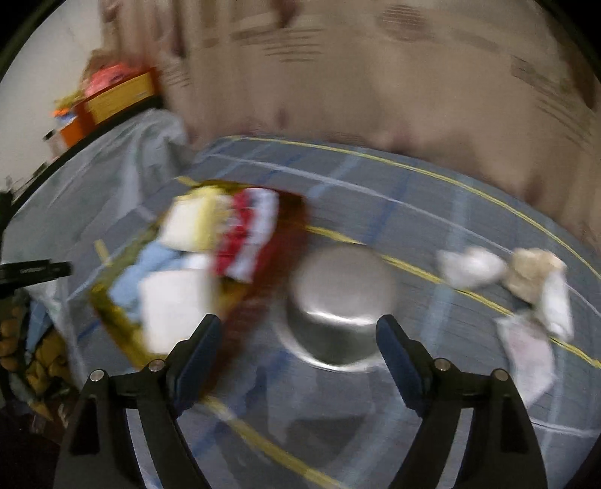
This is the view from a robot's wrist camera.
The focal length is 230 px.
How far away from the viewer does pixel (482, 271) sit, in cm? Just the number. 17.7
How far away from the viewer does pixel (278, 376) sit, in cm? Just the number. 16.8
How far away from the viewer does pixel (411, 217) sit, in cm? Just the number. 28.1
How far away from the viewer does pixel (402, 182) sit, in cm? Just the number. 33.5
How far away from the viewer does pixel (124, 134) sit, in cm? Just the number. 54.7
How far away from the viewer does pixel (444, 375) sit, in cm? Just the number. 6.1
